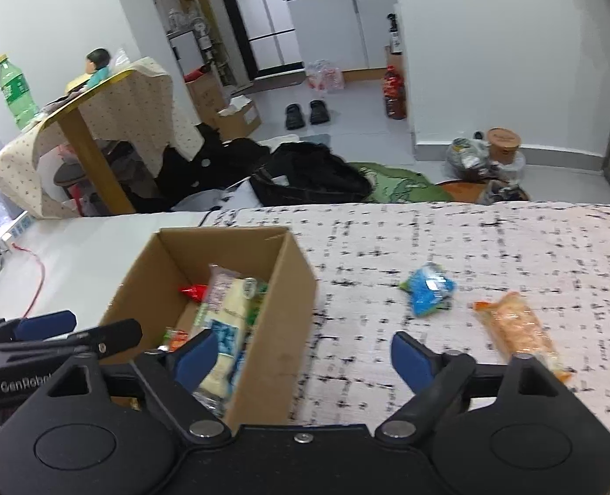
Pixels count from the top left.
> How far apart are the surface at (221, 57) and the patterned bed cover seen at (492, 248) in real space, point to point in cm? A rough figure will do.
Just about 311 centimeters.
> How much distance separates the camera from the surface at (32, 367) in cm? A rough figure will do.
10 centimeters.
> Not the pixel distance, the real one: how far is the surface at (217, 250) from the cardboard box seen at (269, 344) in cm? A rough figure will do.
The distance is about 13 centimeters.
